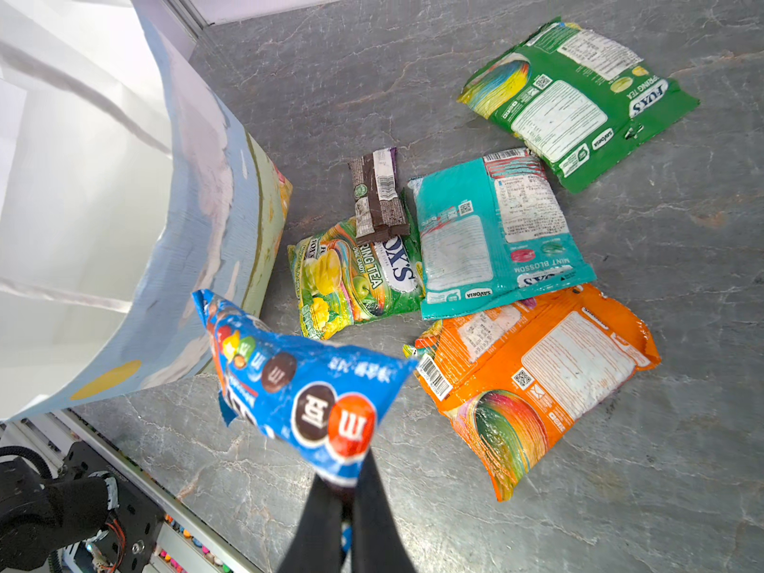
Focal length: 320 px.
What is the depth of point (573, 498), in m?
0.242
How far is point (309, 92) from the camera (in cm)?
48.7
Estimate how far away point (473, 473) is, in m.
0.269
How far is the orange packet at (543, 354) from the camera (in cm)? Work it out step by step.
Physical size: about 16.1 cm
Opposite edges: (452, 425), (615, 300)
Size in the image = sqrt((615 - 452)^2 + (425 - 300)^2) = 205 px
Depth = focal length * physical size / size in the image = 320 * 16.1 / 205 = 25.1 cm
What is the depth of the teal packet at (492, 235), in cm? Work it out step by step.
Physical size: about 13.4 cm
Opposite edges: (472, 161), (511, 302)
Size in the image = sqrt((511 - 472)^2 + (302 - 161)^2) = 146 px
Depth = focal length * physical size / size in the image = 320 * 13.4 / 146 = 29.4 cm
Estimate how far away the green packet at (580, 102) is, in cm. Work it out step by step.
Physical size: about 15.1 cm
Opposite edges: (512, 47), (636, 147)
Size in the image = sqrt((636 - 512)^2 + (147 - 47)^2) = 159 px
Depth = focal length * physical size / size in the image = 320 * 15.1 / 159 = 30.4 cm
